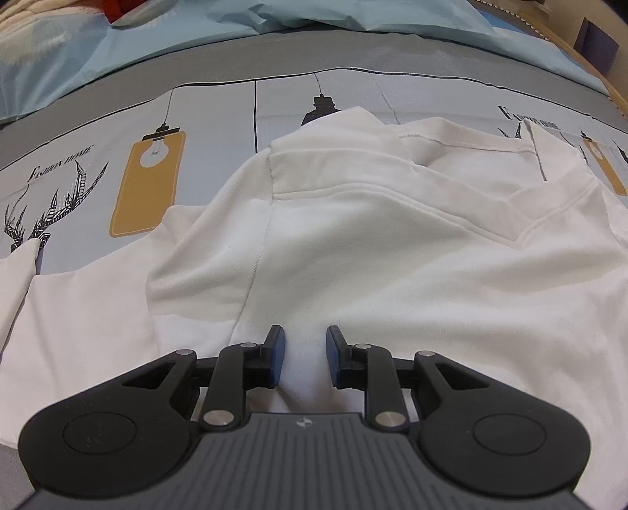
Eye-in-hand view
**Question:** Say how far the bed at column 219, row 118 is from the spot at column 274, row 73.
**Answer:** That's roughly 10.1 centimetres.

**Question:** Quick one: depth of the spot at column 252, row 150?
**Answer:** About 23.3 centimetres from the camera.

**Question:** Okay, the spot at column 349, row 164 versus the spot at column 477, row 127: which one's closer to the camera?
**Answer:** Closer: the spot at column 349, row 164

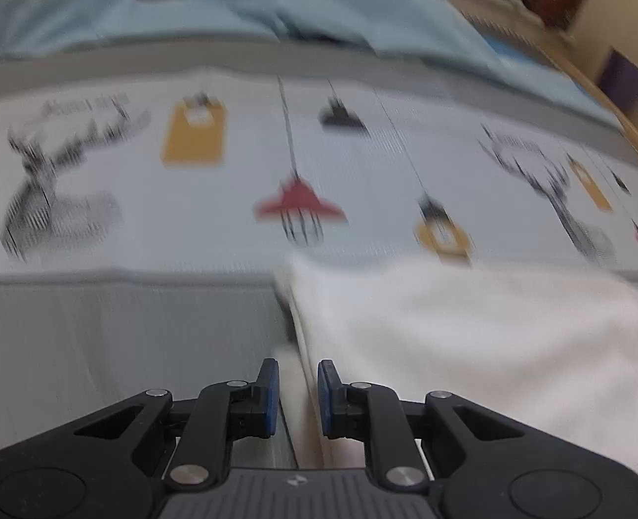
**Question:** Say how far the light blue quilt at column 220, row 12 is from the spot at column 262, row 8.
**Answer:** That's roughly 7.5 centimetres.

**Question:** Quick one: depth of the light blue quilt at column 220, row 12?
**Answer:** About 51.5 centimetres from the camera.

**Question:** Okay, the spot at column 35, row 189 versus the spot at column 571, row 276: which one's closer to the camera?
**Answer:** Closer: the spot at column 35, row 189

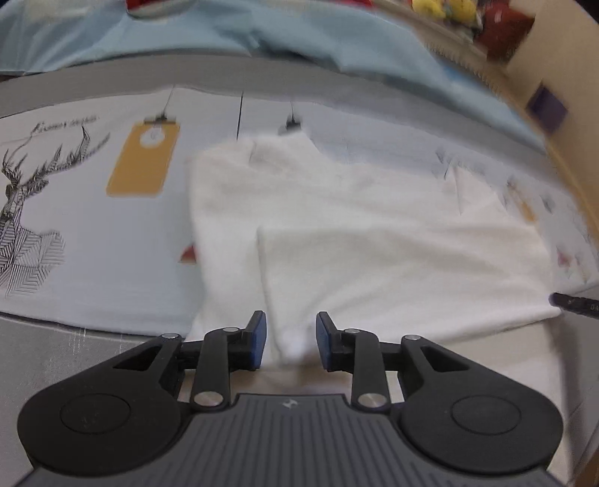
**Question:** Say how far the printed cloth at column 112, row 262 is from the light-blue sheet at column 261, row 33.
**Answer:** That's roughly 44.8 centimetres.

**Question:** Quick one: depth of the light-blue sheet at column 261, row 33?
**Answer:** About 38.2 centimetres from the camera.

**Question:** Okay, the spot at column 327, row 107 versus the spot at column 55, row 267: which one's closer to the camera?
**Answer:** Closer: the spot at column 55, row 267

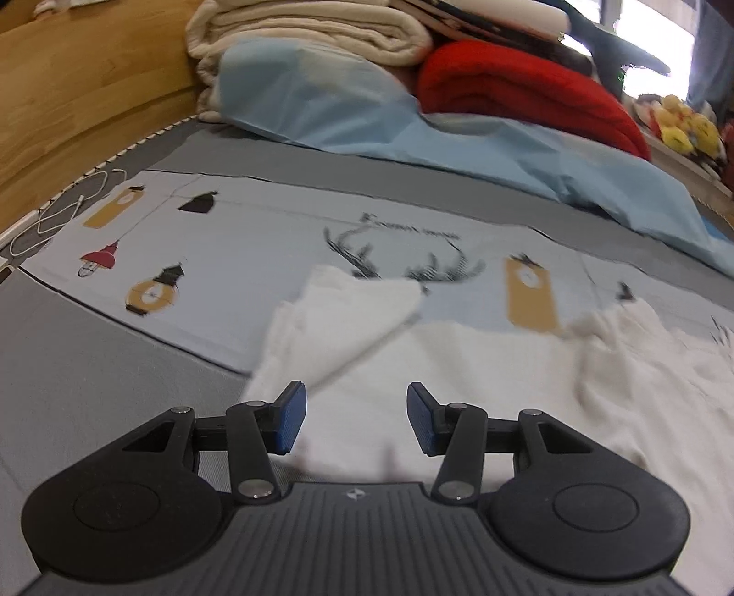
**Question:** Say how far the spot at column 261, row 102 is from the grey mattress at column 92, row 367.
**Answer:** That's roughly 58.1 centimetres.

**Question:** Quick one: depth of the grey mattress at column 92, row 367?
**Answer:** About 24.1 centimetres from the camera.

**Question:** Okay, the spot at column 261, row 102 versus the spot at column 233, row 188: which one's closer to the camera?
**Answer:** Closer: the spot at column 233, row 188

